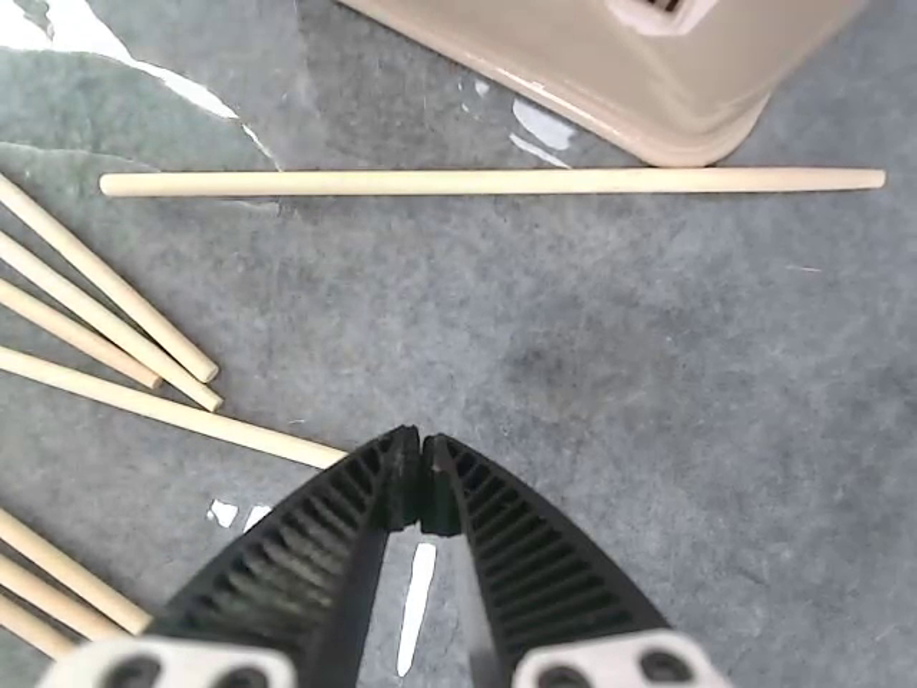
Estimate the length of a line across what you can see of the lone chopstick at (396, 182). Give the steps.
True size ≈ 19.9 cm
Opposite edges: (99, 186), (884, 178)
Apparent size = sqrt((884 - 99)^2 + (186 - 178)^2) = 785 px
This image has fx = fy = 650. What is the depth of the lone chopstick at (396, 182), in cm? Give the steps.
Depth = focal length * true size / apparent size = 650 * 19.9 / 785 = 16.5 cm
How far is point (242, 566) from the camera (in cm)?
9.0
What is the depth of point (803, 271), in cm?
15.8
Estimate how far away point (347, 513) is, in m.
0.102
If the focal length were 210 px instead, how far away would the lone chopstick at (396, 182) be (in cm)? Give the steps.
Depth = focal length * true size / apparent size = 210 * 19.9 / 785 = 5.3 cm
